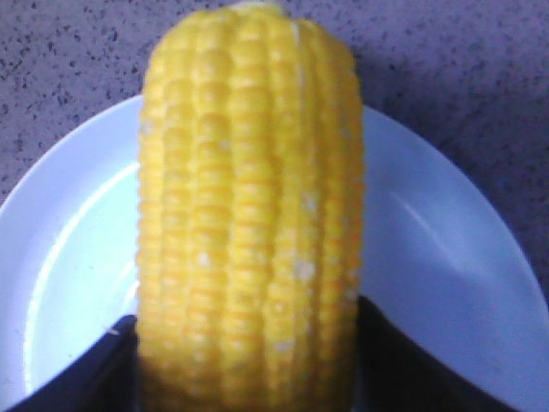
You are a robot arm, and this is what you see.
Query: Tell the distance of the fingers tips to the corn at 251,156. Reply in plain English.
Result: Around 51 millimeters, I'd say.
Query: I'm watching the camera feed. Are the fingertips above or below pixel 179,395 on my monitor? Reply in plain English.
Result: The fingertips appear above pixel 179,395 in the image.
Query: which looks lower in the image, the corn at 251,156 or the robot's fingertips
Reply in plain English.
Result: The robot's fingertips are lower in the image.
